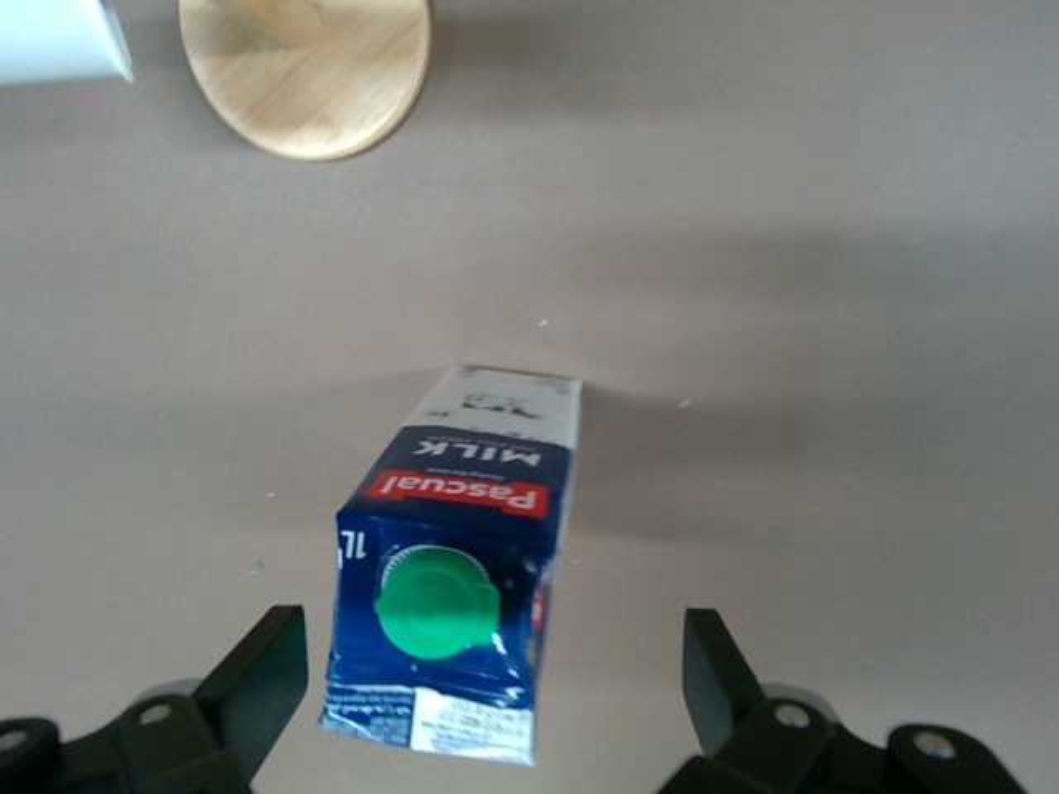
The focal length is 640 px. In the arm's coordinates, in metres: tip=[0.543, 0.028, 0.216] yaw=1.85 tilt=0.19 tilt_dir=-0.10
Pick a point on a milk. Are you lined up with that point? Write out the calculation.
Milk: at (450, 571)
Spot straight below the gripper: (504, 597)
Error right in the image ≈ -0.015 m
Error up in the image ≈ 0.009 m
Image right, in the arm's axes = (cos(yaw), sin(yaw)) = (cos(1.85), sin(1.85)) = (-0.276, 0.961)
Image up, in the arm's axes = (-sin(yaw), cos(yaw)) = (-0.961, -0.276)
Move = error right × image right + error up × image up = -0.015 × (-0.276, 0.961) + 0.009 × (-0.961, -0.276) = (-0.005, -0.017) m
New position = tip + move = (0.543, 0.028) + (-0.005, -0.017) = (0.538, 0.011) m
Distance to move = √((-0.005)² + (-0.017)²) = 0.018 m
Lined up (within 0.02 m)? 0.018 < 0.02, so yes
